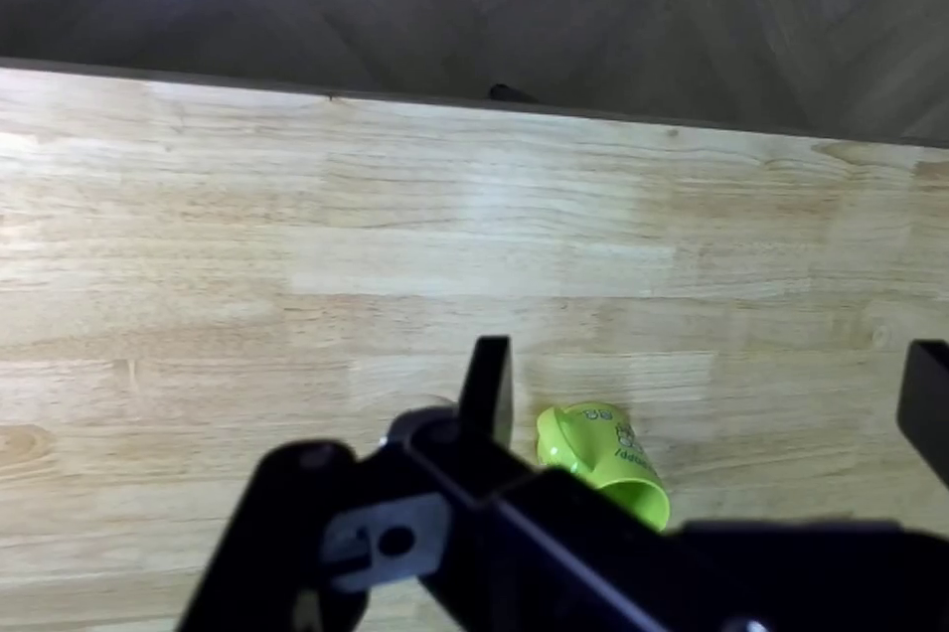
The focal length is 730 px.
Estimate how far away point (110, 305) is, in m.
0.473
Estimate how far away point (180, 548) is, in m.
0.573
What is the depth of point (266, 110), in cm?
44.3
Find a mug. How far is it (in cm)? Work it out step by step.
Position in the image: (585, 444)
Opposite edges: (541, 413), (659, 481)
Size in pixels = sqrt((659 - 541)**2 + (481 - 413)**2) = 136 px
True size ~ 10.2 cm
Depth = focal length * true size / size in pixels = 730 * 10.2 / 136 = 54.7 cm
